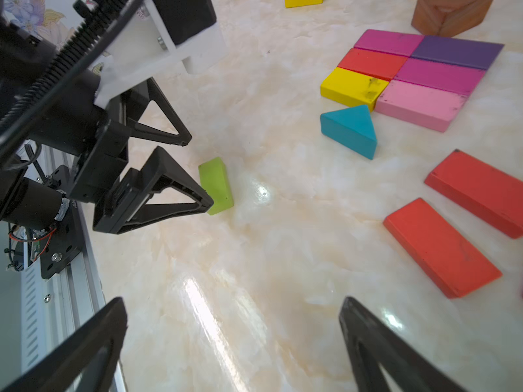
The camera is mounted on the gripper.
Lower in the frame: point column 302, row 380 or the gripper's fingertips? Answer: point column 302, row 380
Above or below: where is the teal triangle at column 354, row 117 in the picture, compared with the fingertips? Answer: above
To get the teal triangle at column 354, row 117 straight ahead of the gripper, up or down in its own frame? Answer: up
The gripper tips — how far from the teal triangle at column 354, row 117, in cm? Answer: 19.1
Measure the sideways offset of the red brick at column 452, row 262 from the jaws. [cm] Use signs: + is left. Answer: -14.7
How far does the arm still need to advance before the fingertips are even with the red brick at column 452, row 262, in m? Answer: 0.049
